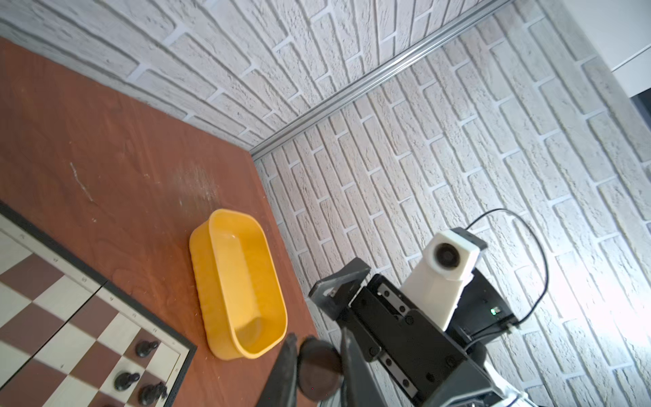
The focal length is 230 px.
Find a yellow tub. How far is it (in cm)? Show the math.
Position in the image: (238, 287)
Edges: (197, 291), (276, 275)
Size in pixels = √((276 − 197)² + (291 − 275)²) = 81 px
True size ≈ 16.4 cm
Depth = focal length × true size / size in pixels = 230 × 16.4 / 81 = 46.6 cm
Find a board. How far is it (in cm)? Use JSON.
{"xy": [75, 328], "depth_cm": 22.8}
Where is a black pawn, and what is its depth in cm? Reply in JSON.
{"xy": [145, 346], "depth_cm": 26.9}
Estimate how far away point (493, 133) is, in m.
0.619
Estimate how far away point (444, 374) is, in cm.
18.3
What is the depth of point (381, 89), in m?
0.713
